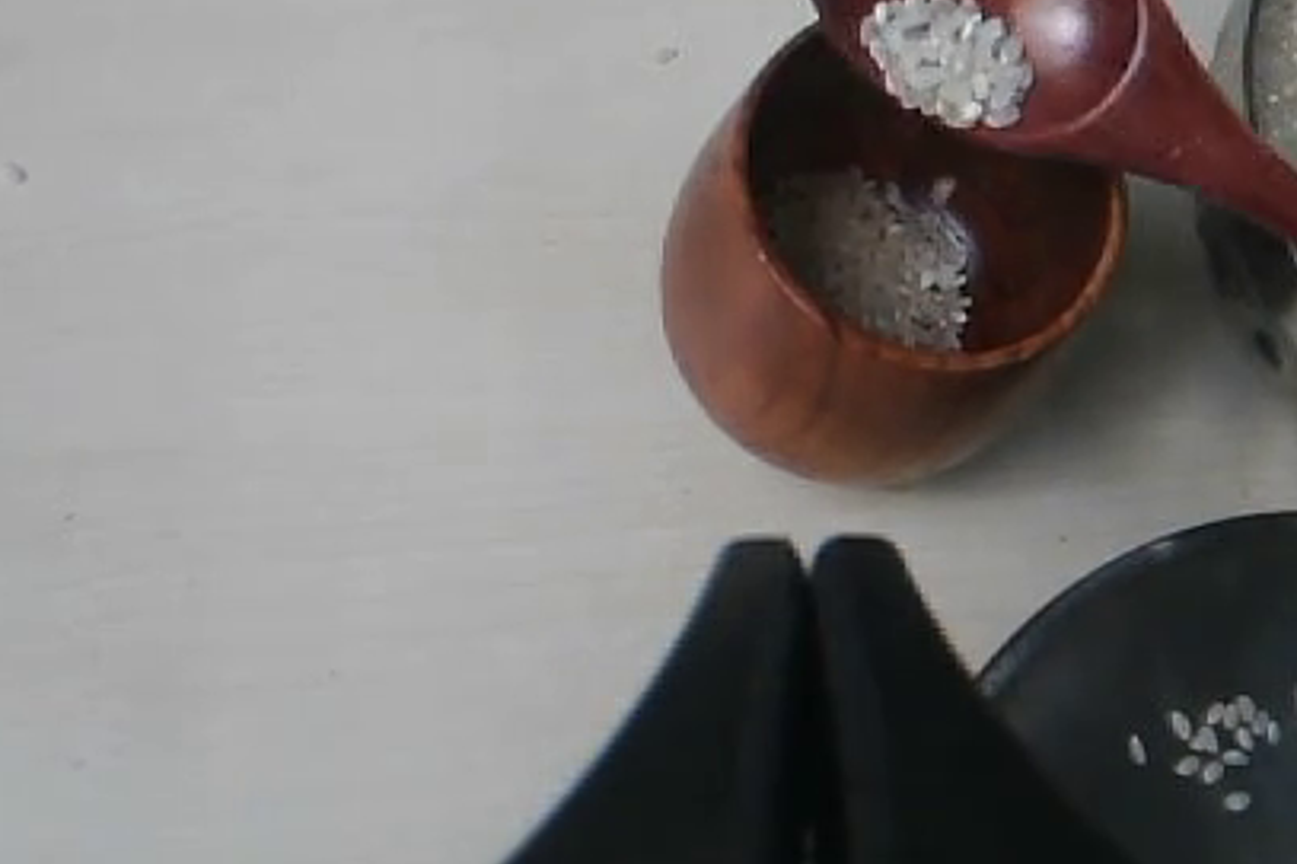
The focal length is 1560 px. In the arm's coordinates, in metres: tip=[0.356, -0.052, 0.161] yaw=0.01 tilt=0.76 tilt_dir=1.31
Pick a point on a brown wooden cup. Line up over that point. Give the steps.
Brown wooden cup: pixel (877, 269)
Spot straight below the gripper: (550, 764)
Gap right in the picture: about 0.055 m
Gap up in the picture: about 0.090 m
Picture right, in the arm's axes = (cos(yaw), sin(yaw)) = (cos(0.01), sin(0.01)) = (1.000, 0.010)
Picture up, in the arm's axes = (-sin(yaw), cos(yaw)) = (-0.010, 1.000)
Move = gap right * picture right + gap up * picture up = 0.055 * (1.000, 0.010) + 0.090 * (-0.010, 1.000) = (0.054, 0.091) m
New position = tip + move = (0.356, -0.052) + (0.054, 0.091) = (0.410, 0.039) m
Distance to move = sqrt(0.054^2 + 0.091^2) = 0.106 m
Lined up already (within 0.02 m)? 0.106 >= 0.02, so no
